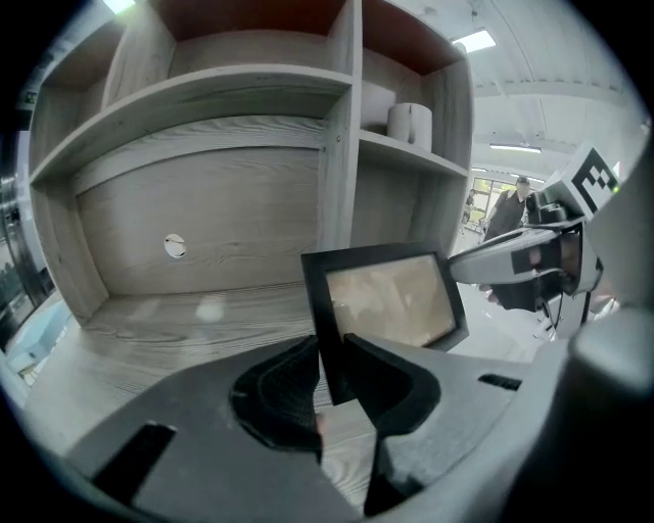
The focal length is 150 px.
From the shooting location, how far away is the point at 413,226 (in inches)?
14.33

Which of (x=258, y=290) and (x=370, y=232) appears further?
(x=370, y=232)

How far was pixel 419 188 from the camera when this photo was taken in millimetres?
327

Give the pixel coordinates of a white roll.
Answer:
[412, 123]

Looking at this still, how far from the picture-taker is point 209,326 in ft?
0.691

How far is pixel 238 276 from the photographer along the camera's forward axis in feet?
0.984

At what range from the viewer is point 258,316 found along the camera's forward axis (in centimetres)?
25.0

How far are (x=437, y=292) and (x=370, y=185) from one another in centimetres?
26.0

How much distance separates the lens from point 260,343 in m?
0.203

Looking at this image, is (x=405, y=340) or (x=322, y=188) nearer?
(x=405, y=340)

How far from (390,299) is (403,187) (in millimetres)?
316

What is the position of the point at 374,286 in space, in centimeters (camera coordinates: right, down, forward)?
(3.6, 2.1, 12.0)

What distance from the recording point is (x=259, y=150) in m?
0.217

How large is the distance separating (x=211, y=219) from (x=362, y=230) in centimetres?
31.3

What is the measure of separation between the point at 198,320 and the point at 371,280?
11.73 inches

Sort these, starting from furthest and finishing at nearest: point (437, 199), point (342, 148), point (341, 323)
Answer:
point (437, 199) > point (342, 148) > point (341, 323)

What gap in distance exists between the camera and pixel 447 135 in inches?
8.67

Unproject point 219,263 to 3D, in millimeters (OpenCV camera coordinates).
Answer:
(-225, 6, 276)
